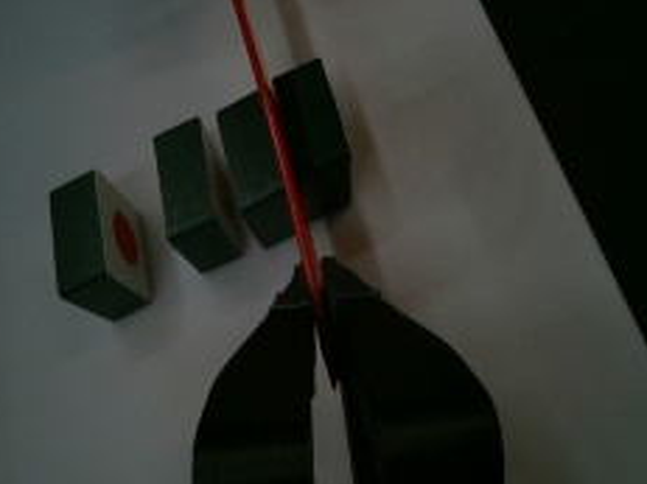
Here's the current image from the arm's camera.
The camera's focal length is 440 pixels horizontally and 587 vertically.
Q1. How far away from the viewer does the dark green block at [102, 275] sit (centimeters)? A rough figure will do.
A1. 17 cm.

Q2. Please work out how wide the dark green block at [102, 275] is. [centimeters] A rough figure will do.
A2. 4 cm.

